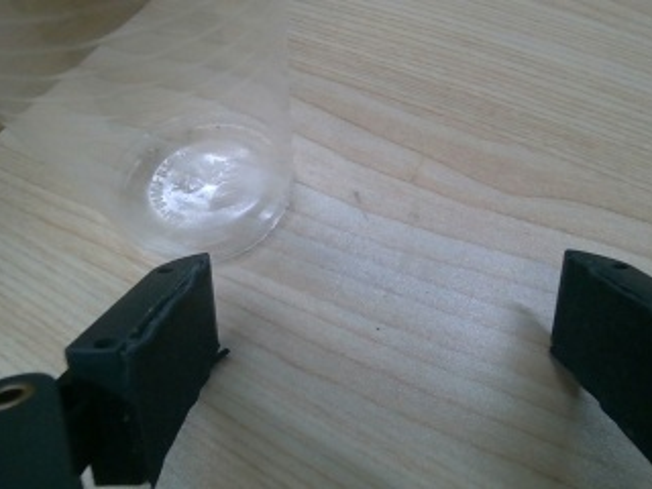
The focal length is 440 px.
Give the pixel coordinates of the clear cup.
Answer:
[210, 194]

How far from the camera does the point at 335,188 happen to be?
124 mm

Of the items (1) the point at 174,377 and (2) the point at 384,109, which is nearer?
(1) the point at 174,377

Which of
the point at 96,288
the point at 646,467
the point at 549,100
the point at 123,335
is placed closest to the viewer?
the point at 123,335

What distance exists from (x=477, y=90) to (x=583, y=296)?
87 millimetres

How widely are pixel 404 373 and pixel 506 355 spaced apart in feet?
0.078

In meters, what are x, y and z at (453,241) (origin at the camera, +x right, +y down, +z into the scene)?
(0.033, -0.001, 0.114)

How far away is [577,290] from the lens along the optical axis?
0.078 meters

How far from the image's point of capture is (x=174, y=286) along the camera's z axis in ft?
0.244

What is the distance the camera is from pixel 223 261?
114 millimetres

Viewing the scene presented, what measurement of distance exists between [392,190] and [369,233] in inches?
0.60

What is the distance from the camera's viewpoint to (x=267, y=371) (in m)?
0.100

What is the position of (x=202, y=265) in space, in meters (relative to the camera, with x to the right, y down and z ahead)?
(-0.022, 0.004, 0.082)

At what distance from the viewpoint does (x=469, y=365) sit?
98 millimetres

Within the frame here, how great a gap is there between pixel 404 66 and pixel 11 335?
13.5cm

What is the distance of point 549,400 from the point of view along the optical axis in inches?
3.69

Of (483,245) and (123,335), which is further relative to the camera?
(483,245)

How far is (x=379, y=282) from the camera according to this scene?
0.109 meters
